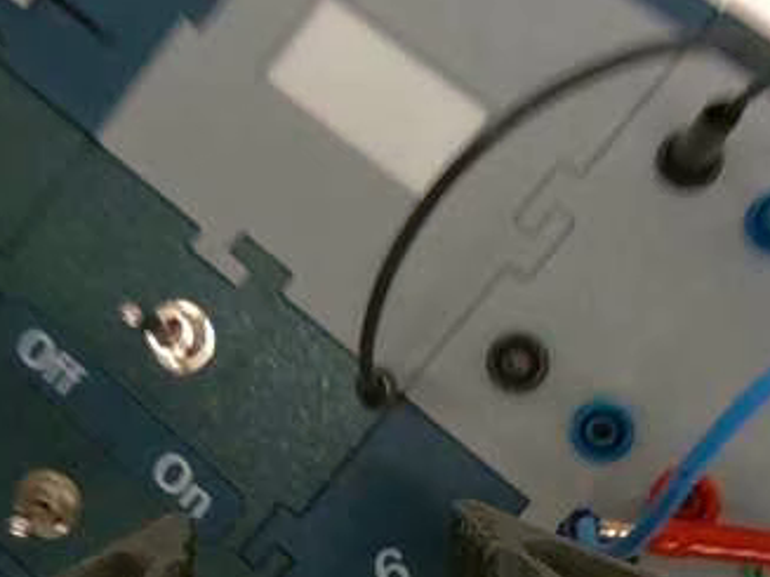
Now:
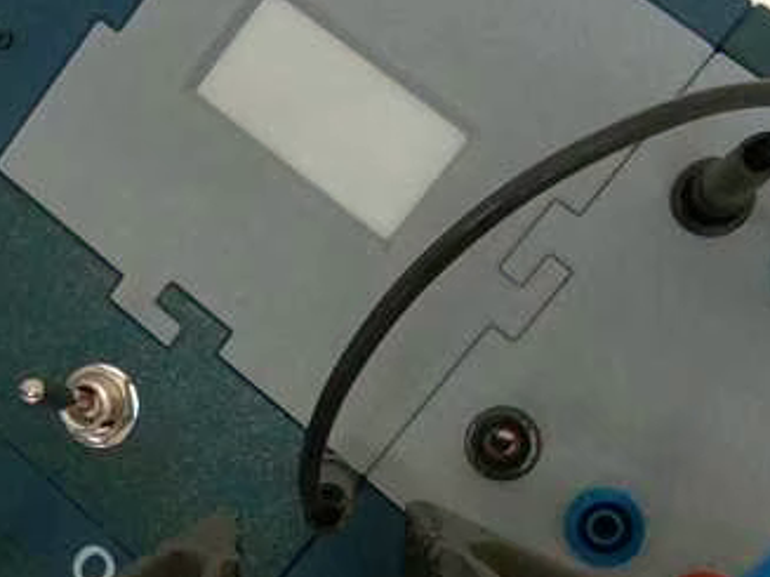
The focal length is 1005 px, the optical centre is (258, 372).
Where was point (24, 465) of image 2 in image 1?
[115, 387]
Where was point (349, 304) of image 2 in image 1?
[390, 250]
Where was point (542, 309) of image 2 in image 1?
[550, 252]
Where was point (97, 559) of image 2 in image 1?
[176, 466]
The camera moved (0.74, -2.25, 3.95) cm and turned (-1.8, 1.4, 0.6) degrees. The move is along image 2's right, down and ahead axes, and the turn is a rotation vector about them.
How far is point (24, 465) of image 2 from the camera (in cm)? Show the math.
Same point in image 1: (115, 387)
Lens distortion: small
Corrected for the turn = (115, 387) rotated by (1.8, -1.4, -0.6) degrees = (90, 357)
Parallax in y = 357 - 465 = -108 px
Pixels from centre = 357 - 372 = -15 px
Depth = (focal length × move down - pixels from centre × move ahead) / parallax = (1005 × (-2.25) - (-15) × 3.95) / (-108) = (-2261.25 - (-59.25)) / (-108) = -2202 / (-108) = 20.4 cm
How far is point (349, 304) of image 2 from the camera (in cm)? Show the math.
Same point in image 1: (390, 250)
Lens distortion: small
Corrected for the turn = (390, 250) rotated by (1.8, -1.4, -0.6) degrees = (364, 217)
Parallax in y = 217 - 304 = -87 px
Pixels from centre = 217 - 372 = -155 px
Depth = (focal length × move down - pixels from centre × move ahead) / parallax = (1005 × (-2.25) - (-155) × 3.95) / (-87) = (-2261.25 - (-612.25)) / (-87) = -1649 / (-87) = 19.0 cm
